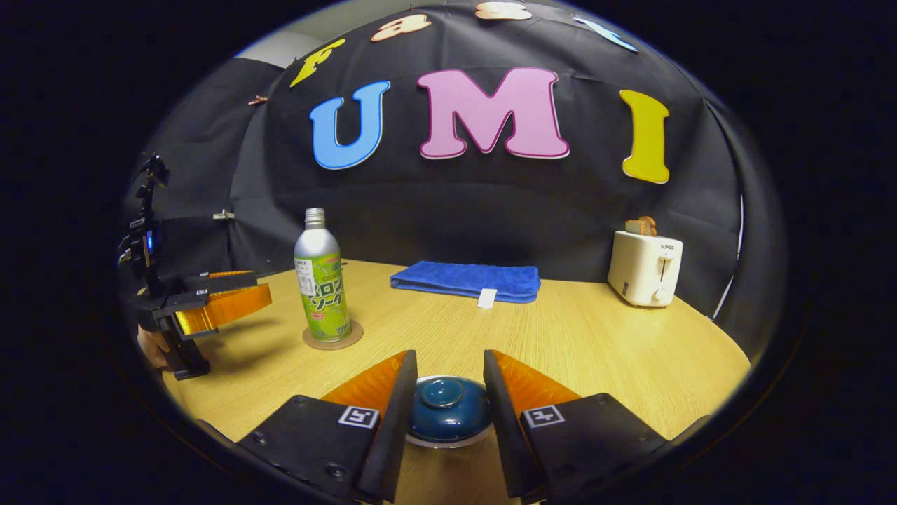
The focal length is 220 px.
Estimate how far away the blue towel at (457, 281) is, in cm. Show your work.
Actual size ≈ 38.1 cm
Opposite edges: (390, 278), (539, 285)
Size in pixels = √((539 − 390)² + (285 − 278)²) = 149 px
Depth = focal length × actual size / size in pixels = 220 × 38.1 / 149 = 56.3 cm
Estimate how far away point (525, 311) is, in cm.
42.0
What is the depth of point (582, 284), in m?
0.57
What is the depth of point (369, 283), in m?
0.59
